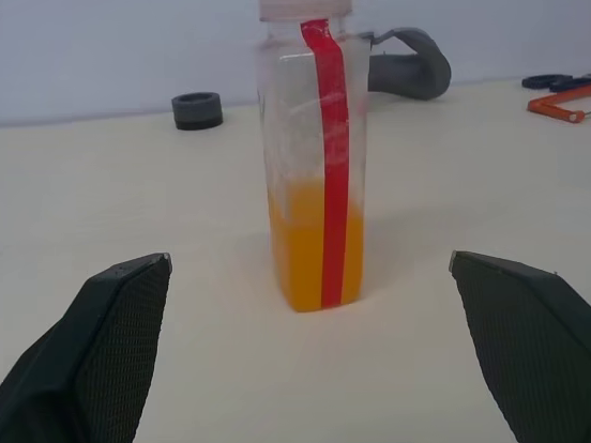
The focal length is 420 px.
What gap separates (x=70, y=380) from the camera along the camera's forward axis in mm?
56

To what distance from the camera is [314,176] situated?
19.0 centimetres

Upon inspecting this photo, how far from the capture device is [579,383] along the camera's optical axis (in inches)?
2.52

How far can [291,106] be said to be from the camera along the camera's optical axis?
17.7 cm

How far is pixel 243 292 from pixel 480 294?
16.4 cm

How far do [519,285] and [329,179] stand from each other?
120mm

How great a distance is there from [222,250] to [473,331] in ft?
0.67

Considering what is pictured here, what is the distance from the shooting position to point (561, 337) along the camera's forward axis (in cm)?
6.8

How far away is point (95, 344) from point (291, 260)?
15.2 cm

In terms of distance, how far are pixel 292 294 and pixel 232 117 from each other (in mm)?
395

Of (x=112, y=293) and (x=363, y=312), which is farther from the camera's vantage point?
(x=363, y=312)

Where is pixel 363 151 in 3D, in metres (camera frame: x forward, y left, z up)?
(0.193, -0.031, 0.032)

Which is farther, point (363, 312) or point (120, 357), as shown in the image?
point (363, 312)

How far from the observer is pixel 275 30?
171 mm

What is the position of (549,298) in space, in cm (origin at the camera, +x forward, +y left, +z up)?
(7.3, -4.4, -1.3)

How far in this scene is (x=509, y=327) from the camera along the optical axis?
8.2cm

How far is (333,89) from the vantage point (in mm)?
174

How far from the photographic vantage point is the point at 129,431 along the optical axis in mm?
73

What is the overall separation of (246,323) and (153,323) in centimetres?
13.2

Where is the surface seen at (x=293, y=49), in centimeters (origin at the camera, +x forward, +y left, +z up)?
(16.7, 0.1, 6.8)
